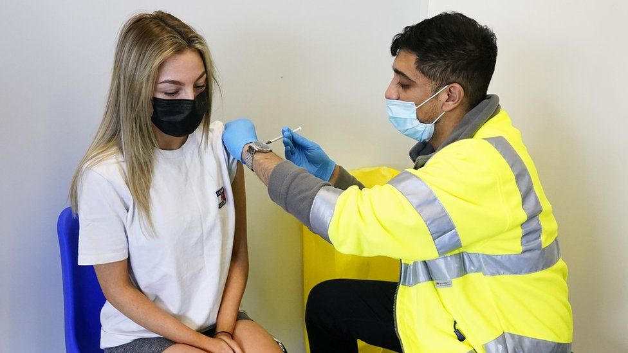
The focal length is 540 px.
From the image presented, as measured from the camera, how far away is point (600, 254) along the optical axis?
6.01 feet

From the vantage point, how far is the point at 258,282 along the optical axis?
6.57 feet

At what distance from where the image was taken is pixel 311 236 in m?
2.02

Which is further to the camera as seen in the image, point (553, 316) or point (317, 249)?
point (317, 249)

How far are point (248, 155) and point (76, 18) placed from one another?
60cm

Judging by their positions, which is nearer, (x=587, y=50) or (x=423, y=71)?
(x=423, y=71)

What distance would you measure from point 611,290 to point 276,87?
1325mm

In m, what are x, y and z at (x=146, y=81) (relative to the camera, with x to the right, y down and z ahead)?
(-0.39, -0.22, 1.26)

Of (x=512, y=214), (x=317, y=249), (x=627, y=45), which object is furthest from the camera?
(x=317, y=249)

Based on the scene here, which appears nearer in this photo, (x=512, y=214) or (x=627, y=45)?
(x=512, y=214)

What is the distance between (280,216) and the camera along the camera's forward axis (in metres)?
2.00

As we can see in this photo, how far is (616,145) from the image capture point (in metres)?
1.74

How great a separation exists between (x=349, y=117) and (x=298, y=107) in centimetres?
26

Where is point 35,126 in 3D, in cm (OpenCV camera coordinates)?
(-75, -13, 146)

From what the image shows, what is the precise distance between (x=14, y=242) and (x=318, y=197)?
2.84 feet

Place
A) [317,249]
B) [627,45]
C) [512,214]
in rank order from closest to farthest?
[512,214] < [627,45] < [317,249]

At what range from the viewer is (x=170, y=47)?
4.18ft

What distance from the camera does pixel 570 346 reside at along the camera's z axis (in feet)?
4.69

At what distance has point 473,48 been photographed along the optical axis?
55.5 inches

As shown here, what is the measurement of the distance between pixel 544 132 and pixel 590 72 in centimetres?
26

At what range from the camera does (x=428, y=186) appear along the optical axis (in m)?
1.23

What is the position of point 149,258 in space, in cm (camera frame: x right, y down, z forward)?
(-40, 20, 133)

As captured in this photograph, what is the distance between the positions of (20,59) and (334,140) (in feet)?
3.63
